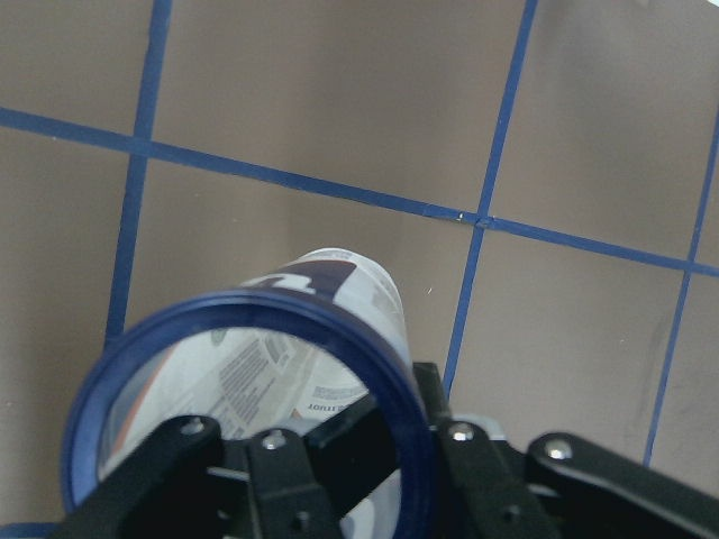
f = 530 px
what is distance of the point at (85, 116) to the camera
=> 29.6 cm.
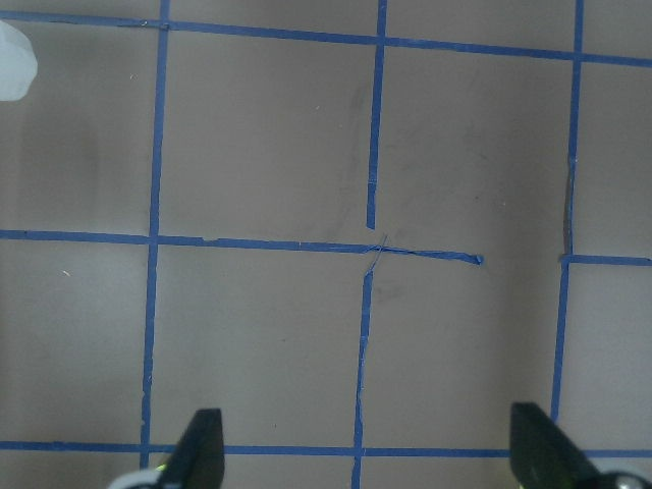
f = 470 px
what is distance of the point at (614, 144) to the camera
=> 56.0 cm.
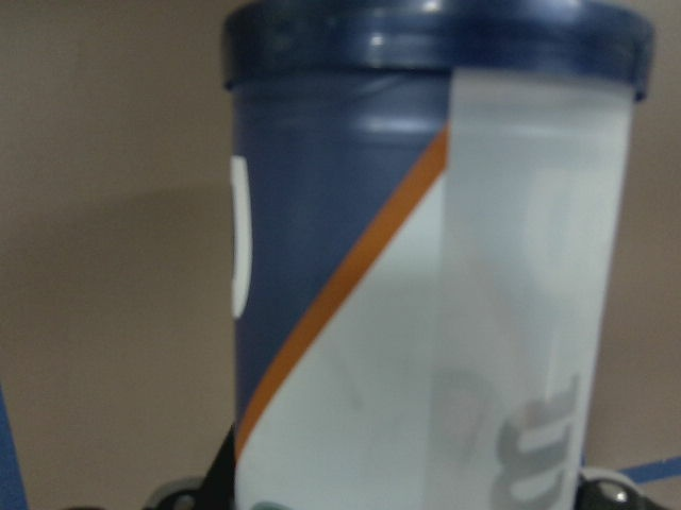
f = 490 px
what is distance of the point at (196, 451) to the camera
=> 20.0 cm.
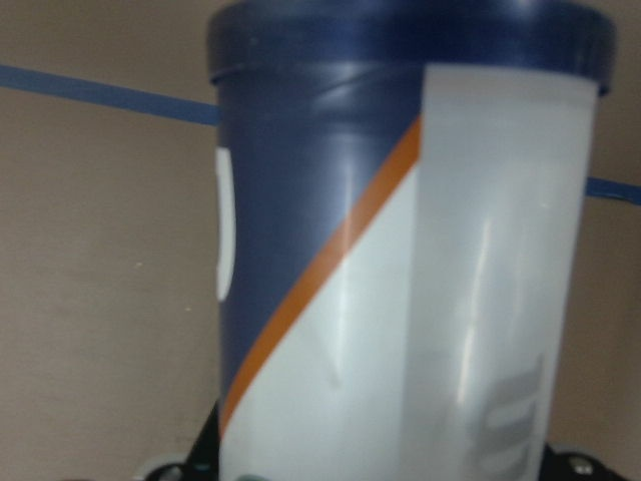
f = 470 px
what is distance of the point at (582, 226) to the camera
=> 24.4 cm.
